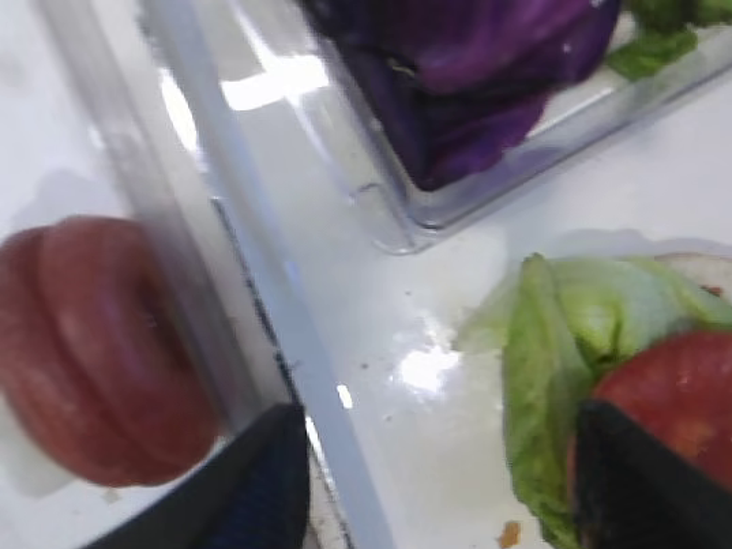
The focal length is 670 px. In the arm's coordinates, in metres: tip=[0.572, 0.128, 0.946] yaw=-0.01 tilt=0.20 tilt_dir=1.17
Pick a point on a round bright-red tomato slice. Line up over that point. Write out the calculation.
Round bright-red tomato slice: at (704, 388)
Spot straight below the gripper: (412, 319)
Error right in the image ≈ 0.086 m
Error up in the image ≈ -0.015 m
Image right, in the arm's axes = (cos(yaw), sin(yaw)) = (cos(-0.01), sin(-0.01)) = (1.000, -0.010)
Image up, in the arm's axes = (-sin(yaw), cos(yaw)) = (0.010, 1.000)
Move = error right * image right + error up * image up = 0.086 * (1.000, -0.010) + (-0.015) * (0.010, 1.000) = (0.086, -0.016) m
Target = tip + move = (0.572, 0.128) + (0.086, -0.016) = (0.658, 0.112) m
Length of the move = sqrt(0.086^2 + (-0.016)^2) = 0.087 m
Already lined up (within 0.02 m)? 0.087 >= 0.02, so no
